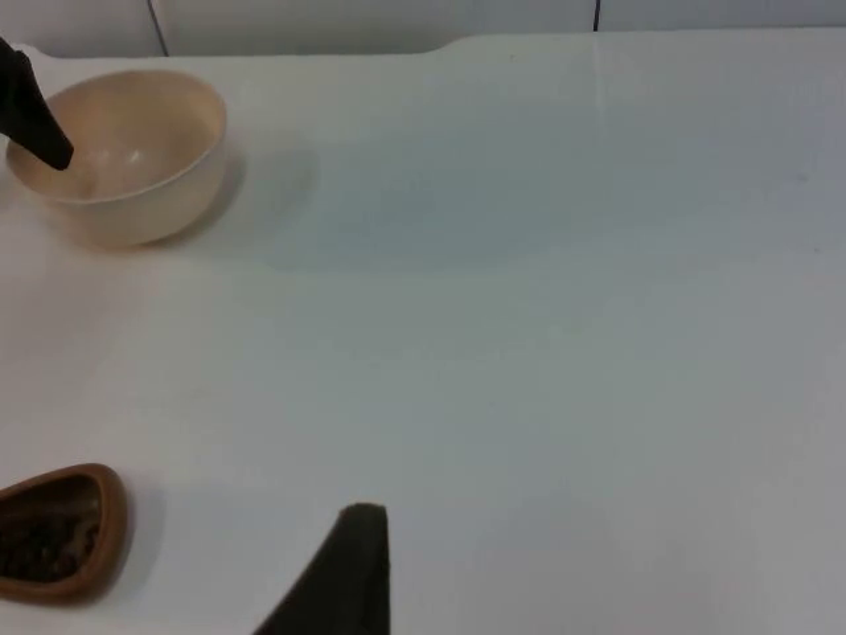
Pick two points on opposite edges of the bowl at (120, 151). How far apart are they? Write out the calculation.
Actual size: about 13.8 cm
Edge pixels: (66, 88), (201, 215)
Size in the image = sqrt((201 - 66)^2 + (215 - 88)^2) = 185 px
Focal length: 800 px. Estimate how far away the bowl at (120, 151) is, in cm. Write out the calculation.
Depth = focal length * actual size / size in the image = 800 * 13.8 / 185 = 59.7 cm
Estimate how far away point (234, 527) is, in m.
0.433
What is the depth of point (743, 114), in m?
0.636
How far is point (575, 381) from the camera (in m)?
0.480
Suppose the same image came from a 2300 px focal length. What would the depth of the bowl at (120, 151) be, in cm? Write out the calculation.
Depth = focal length * actual size / size in the image = 2300 * 13.8 / 185 = 171.6 cm
